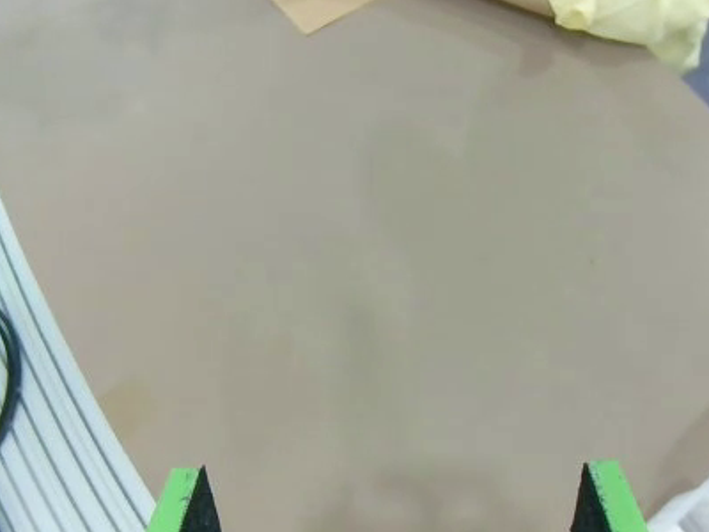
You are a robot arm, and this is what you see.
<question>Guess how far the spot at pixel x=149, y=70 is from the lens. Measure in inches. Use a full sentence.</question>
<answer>The spot at pixel x=149, y=70 has a depth from the camera of 23.7 inches.</answer>
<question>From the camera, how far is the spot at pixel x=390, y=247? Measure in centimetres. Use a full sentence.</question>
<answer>The camera sees the spot at pixel x=390, y=247 at a depth of 51.1 centimetres.</answer>
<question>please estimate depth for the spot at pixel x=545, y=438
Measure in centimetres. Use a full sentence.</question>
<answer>Looking through the camera, the spot at pixel x=545, y=438 is about 44.7 centimetres away.</answer>
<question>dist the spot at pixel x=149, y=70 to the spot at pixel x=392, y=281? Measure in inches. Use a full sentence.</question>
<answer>The spot at pixel x=149, y=70 and the spot at pixel x=392, y=281 are 12.9 inches apart.</answer>
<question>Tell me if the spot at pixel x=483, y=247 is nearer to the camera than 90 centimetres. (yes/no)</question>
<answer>Yes.</answer>
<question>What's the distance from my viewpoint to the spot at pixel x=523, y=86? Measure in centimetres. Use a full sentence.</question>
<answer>From the lens, the spot at pixel x=523, y=86 is about 55.4 centimetres away.</answer>
